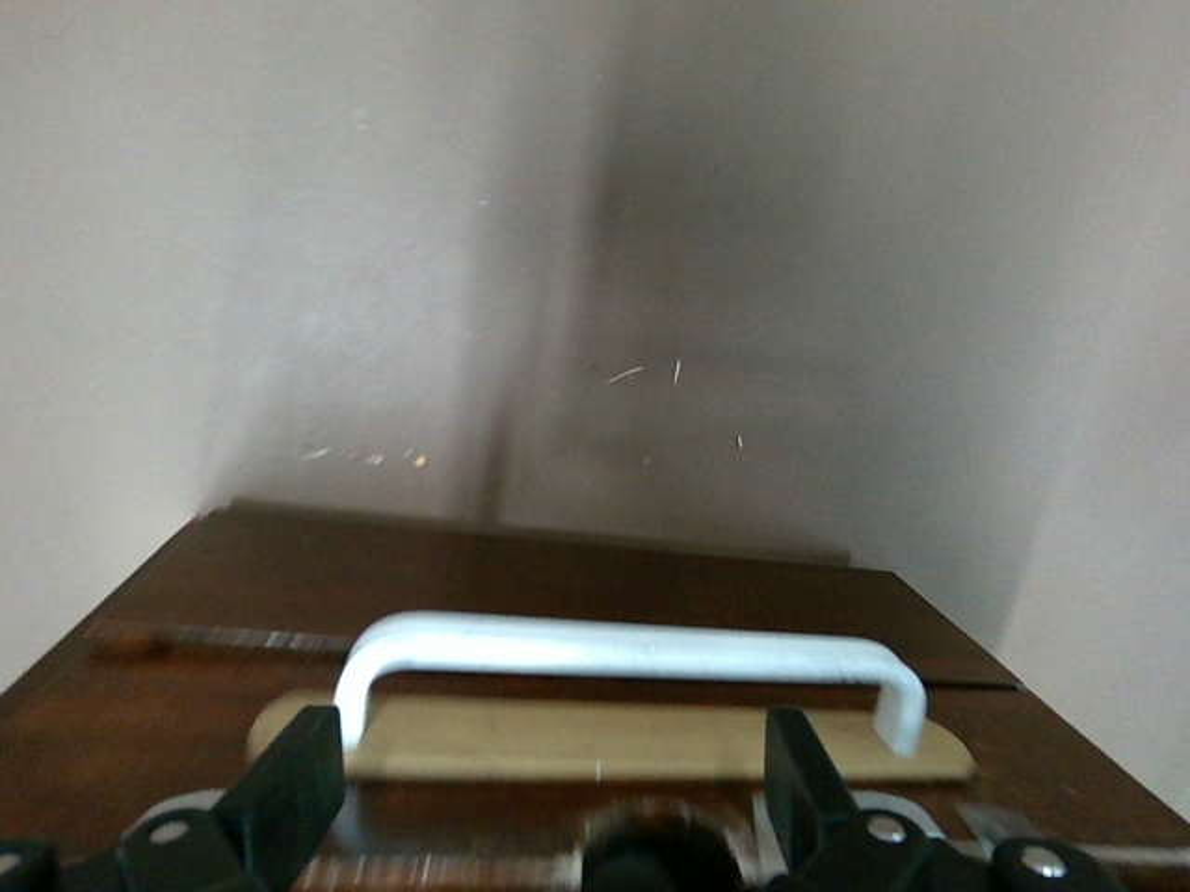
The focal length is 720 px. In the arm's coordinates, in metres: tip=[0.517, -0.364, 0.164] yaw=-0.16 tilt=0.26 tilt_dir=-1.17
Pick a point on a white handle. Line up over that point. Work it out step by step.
White handle: at (633, 651)
Spot straight below the gripper: (545, 645)
Error right in the picture ≈ 0.024 m
Error up in the picture ≈ -0.005 m
Picture right, in the arm's axes = (cos(yaw), sin(yaw)) = (cos(-0.16), sin(-0.16)) = (0.987, -0.159)
Picture up, in the arm's axes = (-sin(yaw), cos(yaw)) = (0.159, 0.987)
Move = error right * picture right + error up * picture up = 0.024 * (0.987, -0.159) + (-0.005) * (0.159, 0.987) = (0.023, -0.009) m
New position = tip + move = (0.517, -0.364) + (0.023, -0.009) = (0.540, -0.373) m
Distance to move = sqrt(0.023^2 + (-0.009)^2) = 0.025 m
Lined up to begin with (within 0.02 m)? 0.025 >= 0.02, so no
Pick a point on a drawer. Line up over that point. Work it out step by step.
Drawer: at (549, 746)
Spot straight below the gripper: (545, 645)
Error right in the picture ≈ -0.001 m
Error up in the picture ≈ -0.025 m
Picture right, in the arm's axes = (cos(yaw), sin(yaw)) = (cos(-0.16), sin(-0.16)) = (0.987, -0.159)
Picture up, in the arm's axes = (-sin(yaw), cos(yaw)) = (0.159, 0.987)
Move = error right * picture right + error up * picture up = -0.001 * (0.987, -0.159) + (-0.025) * (0.159, 0.987) = (-0.005, -0.025) m
New position = tip + move = (0.517, -0.364) + (-0.005, -0.025) = (0.512, -0.389) m
Distance to move = sqrt((-0.005)^2 + (-0.025)^2) = 0.025 m
Lined up to begin with (within 0.02 m)? 0.025 >= 0.02, so no
